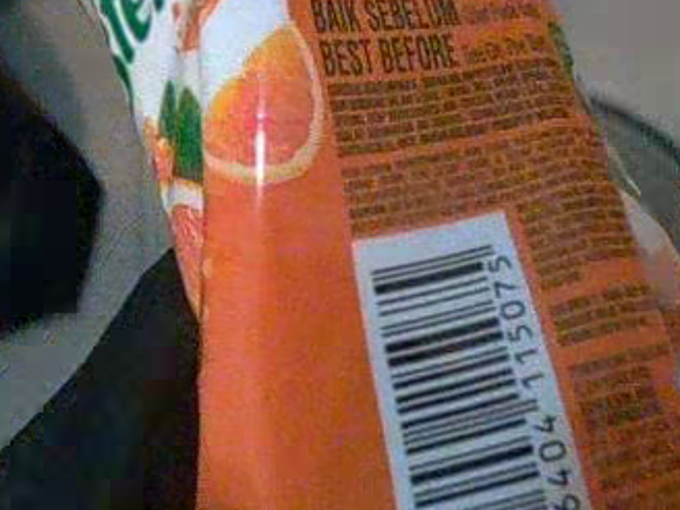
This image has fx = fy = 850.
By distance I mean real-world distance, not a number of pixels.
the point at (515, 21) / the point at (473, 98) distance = 1 cm
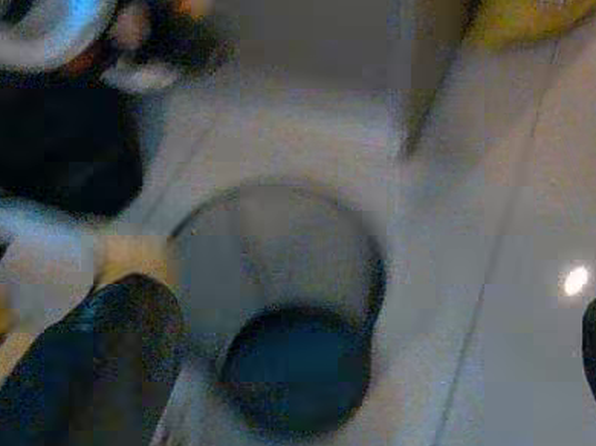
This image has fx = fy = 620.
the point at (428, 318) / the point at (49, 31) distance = 70 cm
